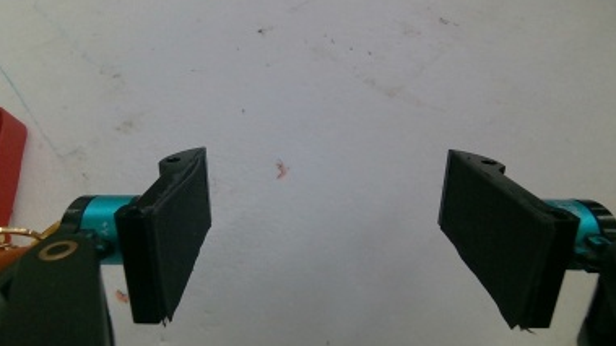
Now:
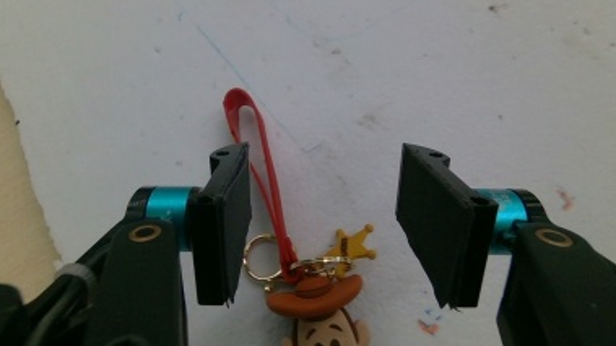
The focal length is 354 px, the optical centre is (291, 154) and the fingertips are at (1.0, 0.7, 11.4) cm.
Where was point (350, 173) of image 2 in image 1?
[95, 169]
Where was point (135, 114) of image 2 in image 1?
out of view
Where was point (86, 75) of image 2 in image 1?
out of view
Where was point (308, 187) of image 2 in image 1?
[52, 186]
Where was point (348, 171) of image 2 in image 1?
[94, 168]
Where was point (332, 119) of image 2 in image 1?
[94, 128]
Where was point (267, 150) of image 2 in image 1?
[22, 159]
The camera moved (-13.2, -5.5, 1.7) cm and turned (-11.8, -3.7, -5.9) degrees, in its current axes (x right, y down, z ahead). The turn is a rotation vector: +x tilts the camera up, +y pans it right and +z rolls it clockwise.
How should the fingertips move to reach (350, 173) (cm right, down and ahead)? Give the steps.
Match in image 1: (95, 169)
Lens distortion: small
Without the rotation = (95, 169) rotated by (11.8, 3.7, 5.9) degrees = (124, 77)
Parallax in x = 124 − 350 = -226 px
Pixels from centre = 124 − 291 = -167 px
Depth = (focal length × move right − pixels from centre × move ahead) / parallax = (354 × (-13.2) − (-167) × 1.7) / (-226) = (-4672.8 − (-283.9)) / (-226) = -4388.9 / (-226) = 19.4 cm
Right of the camera = (x − centre x) × depth / focal length = (350 − 291) × 19.4 / 354 = 3.2 cm
Down from the camera = (y − centre y) × depth / focal length = (173 − 154) × 19.4 / 354 = 1.0 cm
Offset = (right, down, depth) − fingertips = (3.2, 1.0, 19.4) − (1.0, 0.7, 11.4) = (2.2, 0.3, 8.0) cm
If I closed now, would that point be between the fingertips? no
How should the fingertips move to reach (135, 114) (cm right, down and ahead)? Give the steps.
Match in image 1: out of view, so can't triangulate
Depth by eye ≈ 21.7 cm
Right of the camera = (x − centre x) × depth / focal length = (135 − 291) × 21.7 / 354 = -9.6 cm
Down from the camera = (y − centre y) × depth / focal length = (114 − 154) × 21.7 / 354 = -2.5 cm
Offset = (right, down, depth) − fingertips = (-9.6, -2.5, 21.7) − (1.0, 0.7, 11.4) = (-10.6, -3.2, 10.3) cm
If I closed now, would that point be between the fingertips? no
